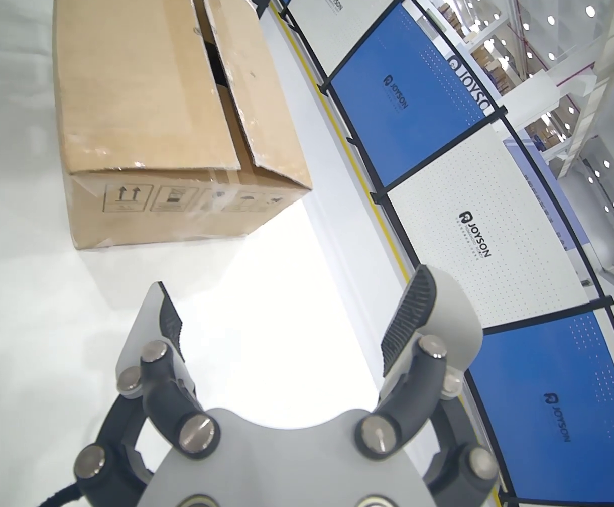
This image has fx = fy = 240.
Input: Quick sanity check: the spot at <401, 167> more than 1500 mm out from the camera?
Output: Yes.
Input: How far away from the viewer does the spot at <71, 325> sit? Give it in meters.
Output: Around 0.232 m.
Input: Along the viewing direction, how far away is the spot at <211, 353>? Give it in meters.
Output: 0.315 m from the camera.
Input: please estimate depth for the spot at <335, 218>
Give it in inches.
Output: Close to 73.9 in.
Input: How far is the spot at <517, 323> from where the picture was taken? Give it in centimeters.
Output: 180.7 cm or so.
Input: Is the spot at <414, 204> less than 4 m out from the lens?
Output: Yes.
